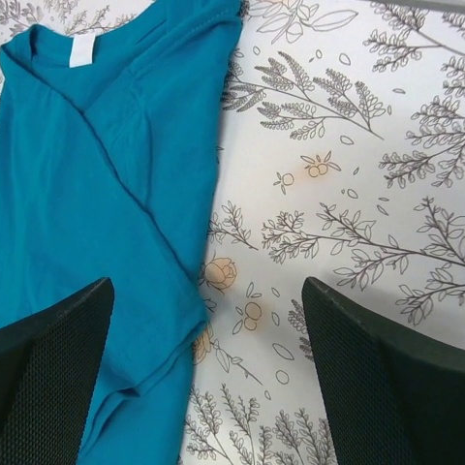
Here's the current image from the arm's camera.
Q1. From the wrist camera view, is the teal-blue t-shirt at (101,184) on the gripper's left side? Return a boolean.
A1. True

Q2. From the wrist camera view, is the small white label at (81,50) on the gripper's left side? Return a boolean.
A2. True

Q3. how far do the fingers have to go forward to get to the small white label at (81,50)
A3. 191 mm

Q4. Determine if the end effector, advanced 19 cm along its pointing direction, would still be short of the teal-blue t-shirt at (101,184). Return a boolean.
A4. False

